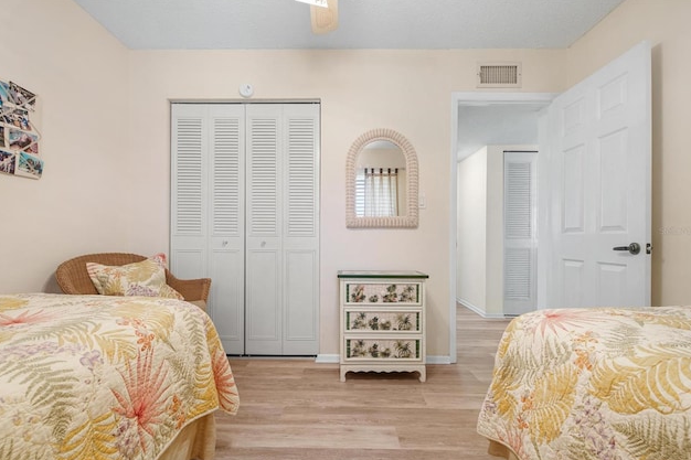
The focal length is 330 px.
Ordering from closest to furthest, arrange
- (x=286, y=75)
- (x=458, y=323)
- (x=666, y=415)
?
(x=666, y=415) → (x=286, y=75) → (x=458, y=323)

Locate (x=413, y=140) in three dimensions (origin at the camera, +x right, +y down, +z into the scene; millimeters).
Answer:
(588, -776, 2861)

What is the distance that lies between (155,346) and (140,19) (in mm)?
2554

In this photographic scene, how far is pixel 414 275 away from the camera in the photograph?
2.50 meters

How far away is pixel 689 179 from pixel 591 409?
1.74 metres

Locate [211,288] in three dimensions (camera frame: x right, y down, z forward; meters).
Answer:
(-1.18, 0.51, 2.90)

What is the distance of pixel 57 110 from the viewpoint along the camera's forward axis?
2192 millimetres

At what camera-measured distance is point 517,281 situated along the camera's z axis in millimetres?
4816

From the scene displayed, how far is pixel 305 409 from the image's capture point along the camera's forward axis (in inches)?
79.1

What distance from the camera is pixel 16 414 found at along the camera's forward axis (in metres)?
0.66

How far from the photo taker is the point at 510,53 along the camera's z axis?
284 cm

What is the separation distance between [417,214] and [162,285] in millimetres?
2048

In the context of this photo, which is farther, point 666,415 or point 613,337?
point 613,337

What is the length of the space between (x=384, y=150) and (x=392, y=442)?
215cm

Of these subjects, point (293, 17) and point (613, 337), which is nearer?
point (613, 337)

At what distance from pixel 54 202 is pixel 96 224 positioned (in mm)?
417

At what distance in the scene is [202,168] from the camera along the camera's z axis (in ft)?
9.56

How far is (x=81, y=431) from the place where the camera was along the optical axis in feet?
2.64

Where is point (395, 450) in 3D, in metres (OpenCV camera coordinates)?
(0.25, 1.08, 1.62)

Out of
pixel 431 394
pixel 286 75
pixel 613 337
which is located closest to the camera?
pixel 613 337

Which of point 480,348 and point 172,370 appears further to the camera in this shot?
point 480,348

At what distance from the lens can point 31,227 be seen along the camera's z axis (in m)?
2.00

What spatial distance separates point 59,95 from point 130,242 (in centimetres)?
122
